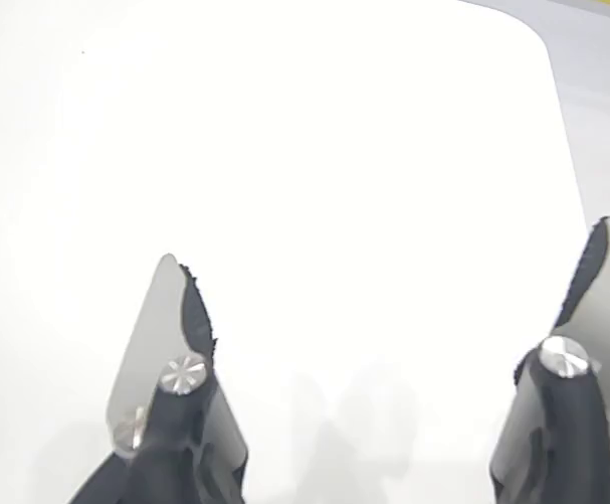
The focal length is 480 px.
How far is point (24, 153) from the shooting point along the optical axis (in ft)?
0.92

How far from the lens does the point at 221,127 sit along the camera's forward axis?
0.30 m

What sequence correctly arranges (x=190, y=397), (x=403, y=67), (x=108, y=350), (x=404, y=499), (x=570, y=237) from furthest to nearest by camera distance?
(x=403, y=67), (x=570, y=237), (x=108, y=350), (x=404, y=499), (x=190, y=397)

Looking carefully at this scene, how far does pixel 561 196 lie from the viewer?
0.28 m

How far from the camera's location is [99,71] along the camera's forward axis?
1.046ft

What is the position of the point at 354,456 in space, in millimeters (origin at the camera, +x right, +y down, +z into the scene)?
(20, 85, 199)

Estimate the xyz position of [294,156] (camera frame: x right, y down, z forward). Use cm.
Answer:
(-0.5, -5.6, 28.9)

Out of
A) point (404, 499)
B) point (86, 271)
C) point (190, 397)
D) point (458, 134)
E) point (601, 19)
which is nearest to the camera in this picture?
point (190, 397)

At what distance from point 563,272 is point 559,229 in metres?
0.03

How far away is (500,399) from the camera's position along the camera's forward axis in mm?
213

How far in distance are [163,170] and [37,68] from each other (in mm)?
118

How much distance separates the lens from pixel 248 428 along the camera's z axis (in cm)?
20.5

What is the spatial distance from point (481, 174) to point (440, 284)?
88 mm

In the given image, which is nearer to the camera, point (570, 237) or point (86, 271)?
point (86, 271)

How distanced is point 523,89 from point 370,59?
116 mm

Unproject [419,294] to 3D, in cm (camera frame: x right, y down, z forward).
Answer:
(5.9, 2.2, 24.2)

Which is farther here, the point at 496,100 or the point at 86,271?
the point at 496,100

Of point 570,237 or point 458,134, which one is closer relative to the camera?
point 570,237

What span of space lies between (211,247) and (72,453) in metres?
0.11

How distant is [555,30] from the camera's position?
179.1cm

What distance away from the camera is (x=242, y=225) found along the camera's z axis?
0.26 m

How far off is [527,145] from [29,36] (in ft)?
1.10

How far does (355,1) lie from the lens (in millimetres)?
383
